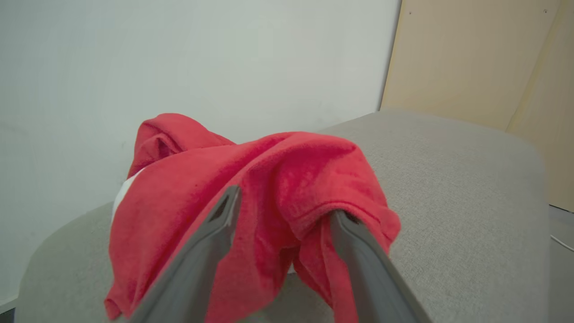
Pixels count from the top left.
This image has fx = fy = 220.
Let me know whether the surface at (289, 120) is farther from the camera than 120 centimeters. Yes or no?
no
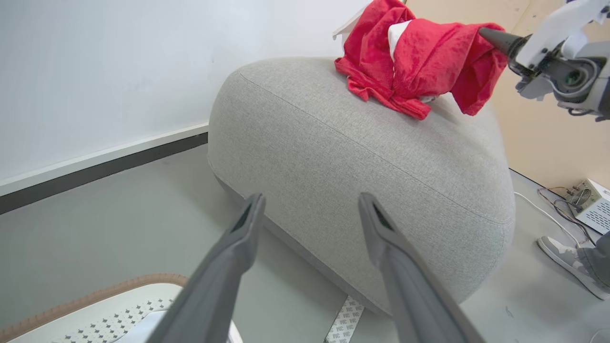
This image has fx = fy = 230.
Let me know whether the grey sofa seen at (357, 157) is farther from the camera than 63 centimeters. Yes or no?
no
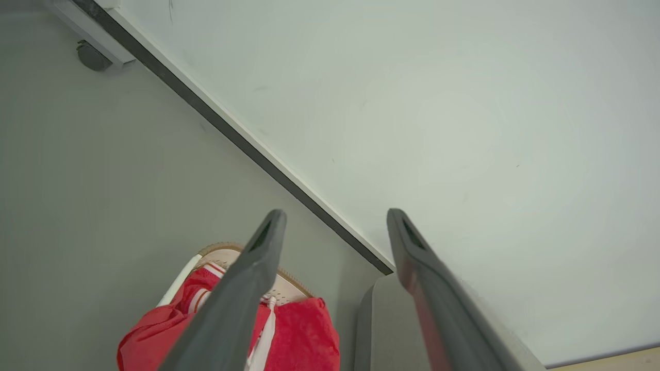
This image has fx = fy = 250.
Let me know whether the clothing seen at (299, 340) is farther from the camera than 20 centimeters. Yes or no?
yes
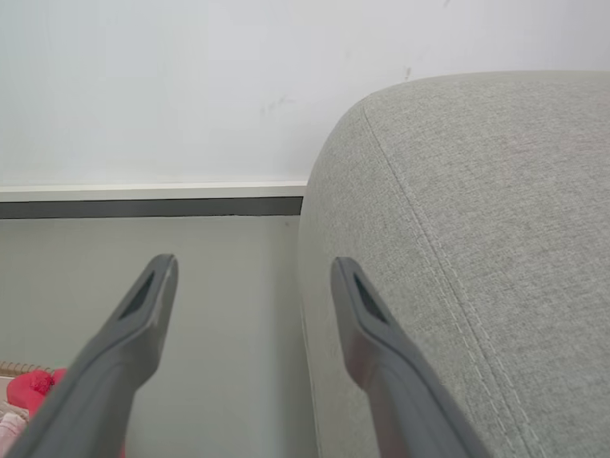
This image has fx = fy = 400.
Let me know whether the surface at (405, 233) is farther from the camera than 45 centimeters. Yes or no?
no
